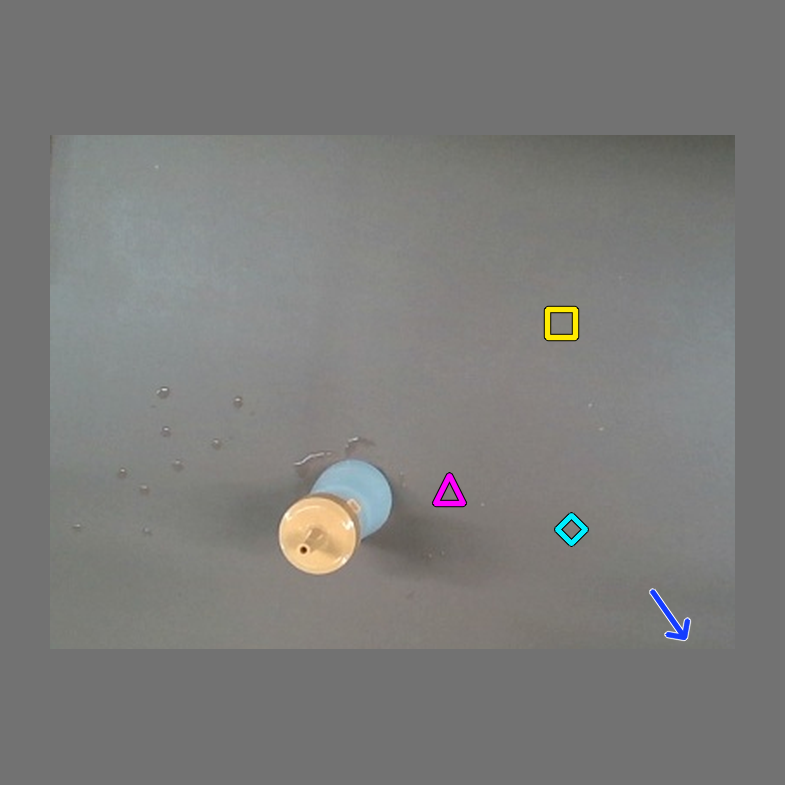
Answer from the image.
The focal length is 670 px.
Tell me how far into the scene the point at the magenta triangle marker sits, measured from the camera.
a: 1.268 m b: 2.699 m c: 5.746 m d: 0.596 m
d
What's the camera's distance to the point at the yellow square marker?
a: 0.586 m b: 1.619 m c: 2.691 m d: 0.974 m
a
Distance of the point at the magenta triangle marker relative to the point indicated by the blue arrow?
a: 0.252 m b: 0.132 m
a
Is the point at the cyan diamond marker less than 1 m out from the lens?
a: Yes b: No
a
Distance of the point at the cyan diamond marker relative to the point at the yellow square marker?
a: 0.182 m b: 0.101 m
a
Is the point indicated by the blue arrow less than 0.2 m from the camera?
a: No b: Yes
a
